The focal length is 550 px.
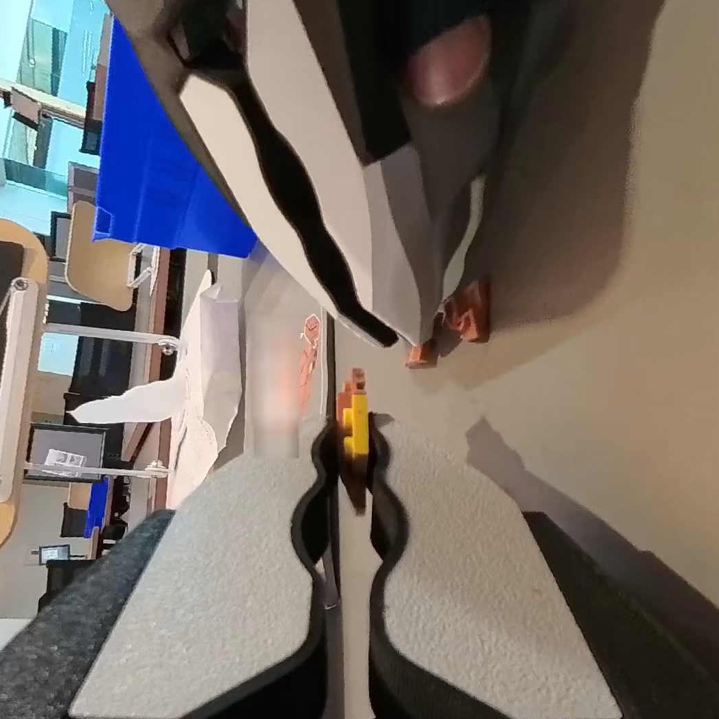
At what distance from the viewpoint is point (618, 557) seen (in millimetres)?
102

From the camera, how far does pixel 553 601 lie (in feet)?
0.24

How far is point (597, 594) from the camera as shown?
7.4cm

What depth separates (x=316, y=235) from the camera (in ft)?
0.56

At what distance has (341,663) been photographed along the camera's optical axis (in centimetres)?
18.6

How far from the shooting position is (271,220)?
174 millimetres

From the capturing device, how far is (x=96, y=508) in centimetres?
384.3

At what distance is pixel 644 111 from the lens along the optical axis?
0.417 feet

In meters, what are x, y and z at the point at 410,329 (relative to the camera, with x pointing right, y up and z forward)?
(0.014, 0.007, 0.165)

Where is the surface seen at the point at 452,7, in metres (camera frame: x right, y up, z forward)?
(0.020, 0.073, 0.137)

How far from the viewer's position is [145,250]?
6.925ft

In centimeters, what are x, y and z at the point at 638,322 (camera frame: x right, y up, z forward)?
(5.5, 0.6, 11.4)
